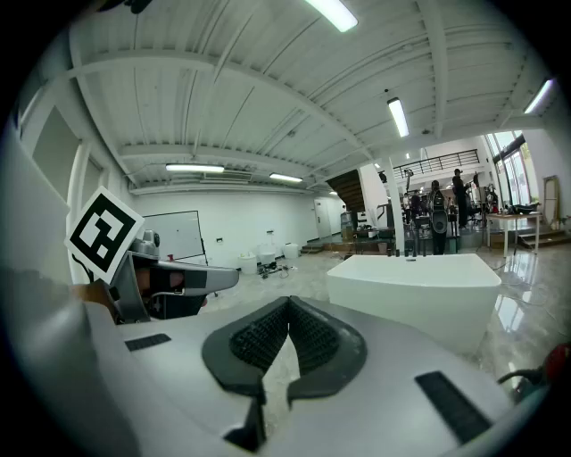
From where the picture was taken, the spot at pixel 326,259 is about 3.94 m away.
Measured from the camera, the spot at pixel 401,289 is 0.79 m away.
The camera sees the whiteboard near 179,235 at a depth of 2.26 m.
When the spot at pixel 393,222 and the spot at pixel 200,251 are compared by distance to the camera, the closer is the spot at pixel 200,251.
